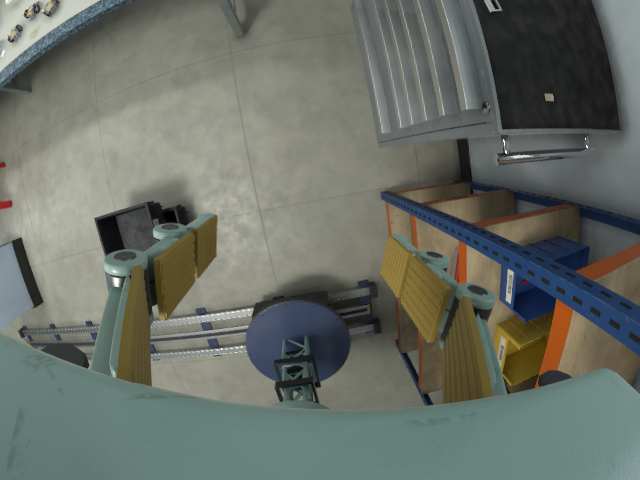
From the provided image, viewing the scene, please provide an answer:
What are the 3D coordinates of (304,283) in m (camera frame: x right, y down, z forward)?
(-0.079, 0.222, 1.508)

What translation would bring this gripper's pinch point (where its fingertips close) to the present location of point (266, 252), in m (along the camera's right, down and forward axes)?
(-0.252, 0.053, 1.254)

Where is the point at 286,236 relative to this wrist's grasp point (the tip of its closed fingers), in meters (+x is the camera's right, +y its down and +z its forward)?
(-0.150, -0.025, 1.239)

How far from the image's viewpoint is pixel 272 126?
4.257ft

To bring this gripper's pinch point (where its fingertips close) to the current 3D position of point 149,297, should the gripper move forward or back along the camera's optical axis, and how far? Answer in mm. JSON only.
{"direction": "back", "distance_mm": 80}

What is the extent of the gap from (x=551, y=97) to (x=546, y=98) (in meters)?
0.017

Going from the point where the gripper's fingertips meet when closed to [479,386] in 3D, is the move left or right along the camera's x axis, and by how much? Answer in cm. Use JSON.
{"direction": "right", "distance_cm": 5.6}

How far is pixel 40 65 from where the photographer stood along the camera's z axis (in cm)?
104.5

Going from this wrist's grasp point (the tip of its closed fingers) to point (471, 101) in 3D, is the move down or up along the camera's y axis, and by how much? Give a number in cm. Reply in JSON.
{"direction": "up", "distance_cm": 25.4}

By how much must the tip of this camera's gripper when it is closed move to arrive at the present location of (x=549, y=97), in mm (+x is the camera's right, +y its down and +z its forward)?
(453, -282, 205)

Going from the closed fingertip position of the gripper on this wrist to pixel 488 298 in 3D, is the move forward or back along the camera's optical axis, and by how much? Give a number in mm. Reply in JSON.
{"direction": "back", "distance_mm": 79}

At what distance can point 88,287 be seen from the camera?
1.444 metres

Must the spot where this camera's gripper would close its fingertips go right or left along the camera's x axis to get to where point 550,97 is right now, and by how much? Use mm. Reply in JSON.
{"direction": "right", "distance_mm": 456}

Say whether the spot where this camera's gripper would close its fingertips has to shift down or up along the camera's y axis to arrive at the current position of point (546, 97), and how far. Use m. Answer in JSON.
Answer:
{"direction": "up", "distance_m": 0.280}

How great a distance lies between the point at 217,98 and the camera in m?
1.242

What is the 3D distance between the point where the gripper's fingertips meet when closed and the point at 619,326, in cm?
39.3

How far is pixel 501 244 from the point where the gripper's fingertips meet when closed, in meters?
0.478

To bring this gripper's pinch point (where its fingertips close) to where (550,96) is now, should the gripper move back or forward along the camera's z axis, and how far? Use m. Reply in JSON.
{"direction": "forward", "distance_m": 0.205}
